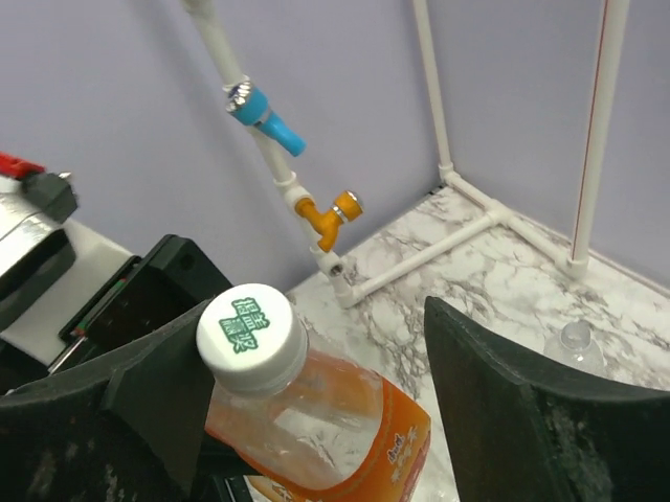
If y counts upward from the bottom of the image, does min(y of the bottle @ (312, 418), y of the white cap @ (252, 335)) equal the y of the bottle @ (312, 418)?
yes
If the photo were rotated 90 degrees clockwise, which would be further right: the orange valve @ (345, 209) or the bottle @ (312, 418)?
the orange valve
